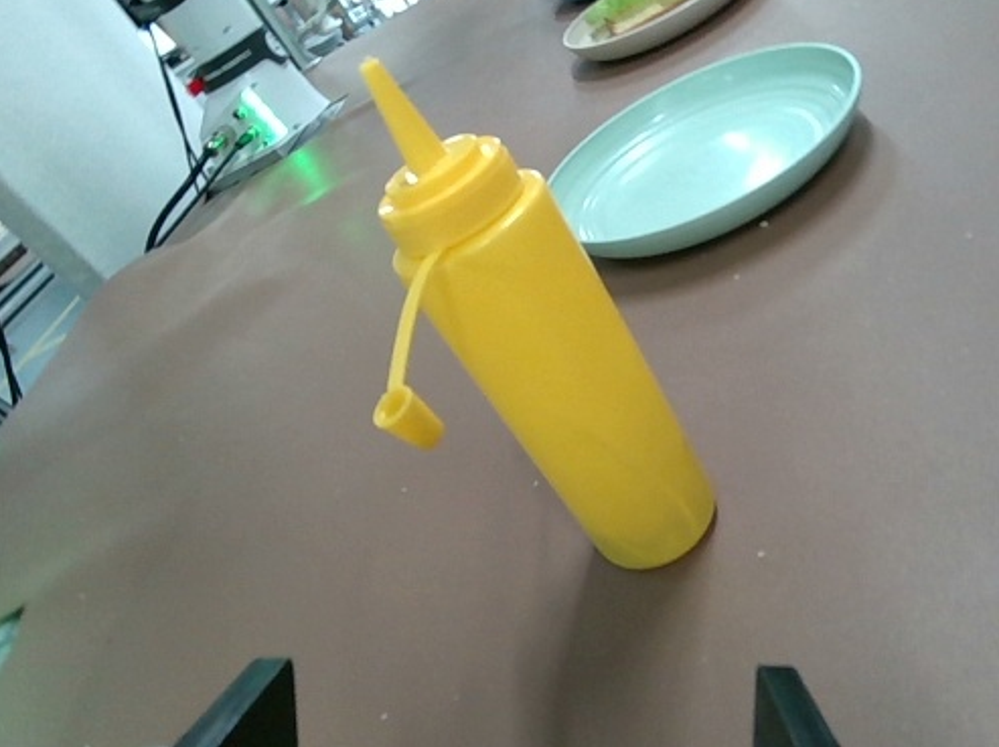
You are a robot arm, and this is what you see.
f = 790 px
Do we move right or left to line up with the mint-green plate seen at <726, 140>?
=> Right
Is the tall yellow squeeze bottle seen at <491, 262> leftward or rightward of the gripper?
=> Left
Is moving up or moving down in the wrist cam view what aims the gripper at the mint-green plate seen at <726, 140>?
=> Up
Distance the end effector must still advance to draw level with the mint-green plate seen at <726, 140>? Roughly is fine.
=> 13 inches
